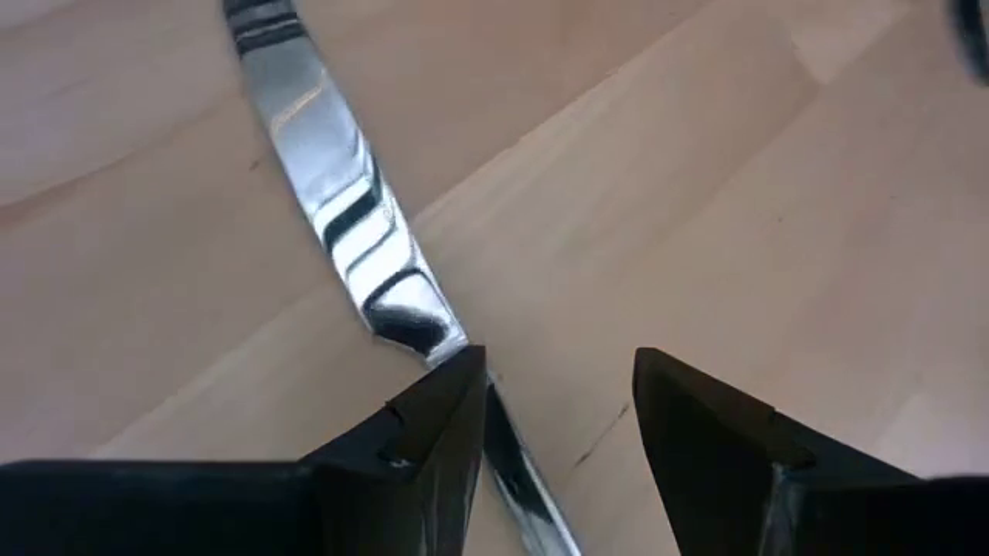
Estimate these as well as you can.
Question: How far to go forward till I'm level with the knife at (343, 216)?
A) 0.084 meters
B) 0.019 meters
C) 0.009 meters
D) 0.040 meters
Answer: B)

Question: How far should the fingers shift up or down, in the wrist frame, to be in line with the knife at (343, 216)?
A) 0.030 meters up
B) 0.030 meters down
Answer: A)

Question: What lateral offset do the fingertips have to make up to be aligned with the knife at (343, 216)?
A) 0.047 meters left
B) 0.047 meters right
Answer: A)

